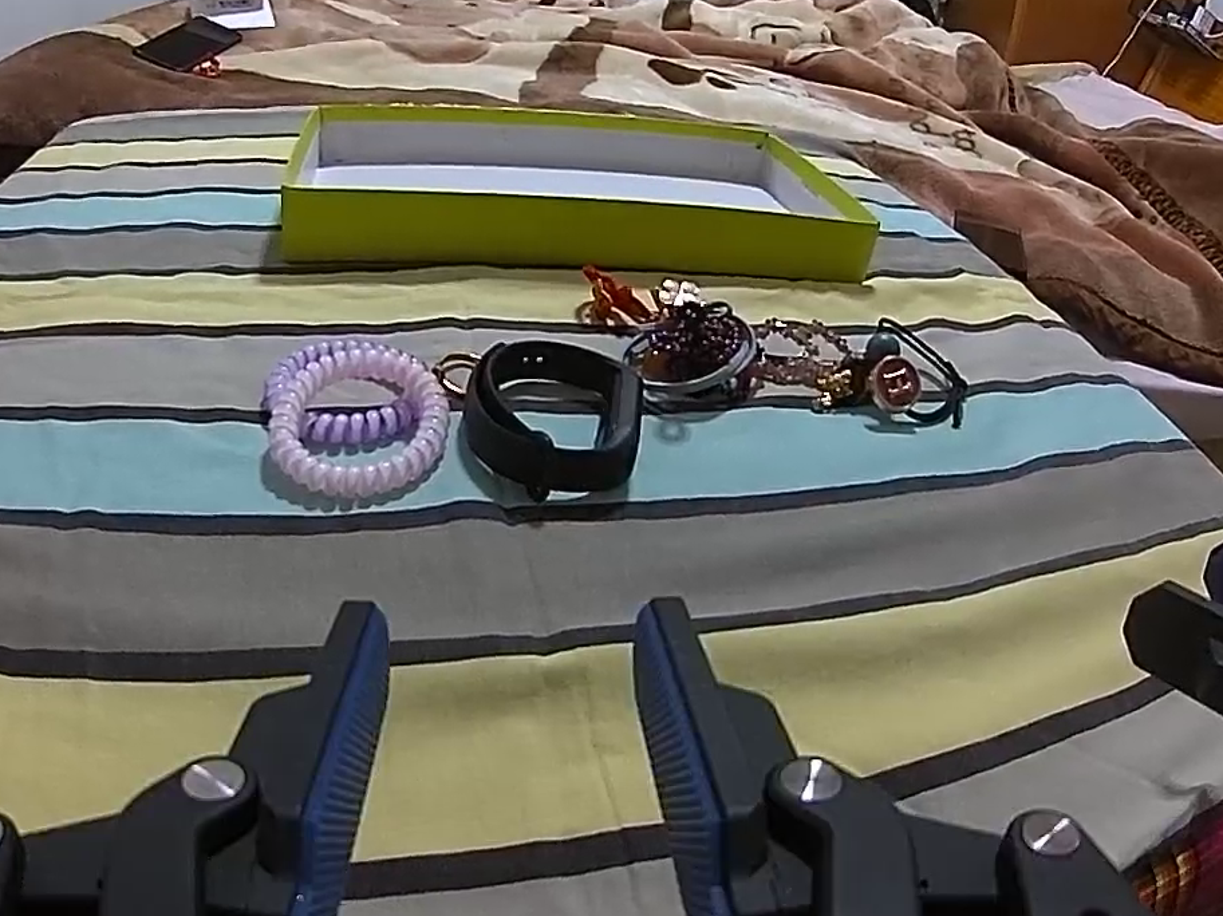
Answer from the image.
- Pick the nearer of the brown blanket at (1206,260) and the striped cloth at (16,575).
- The striped cloth.
- Does the width of the black wristband at (507,447) exceed 0.068 metres? Yes or no?
- No.
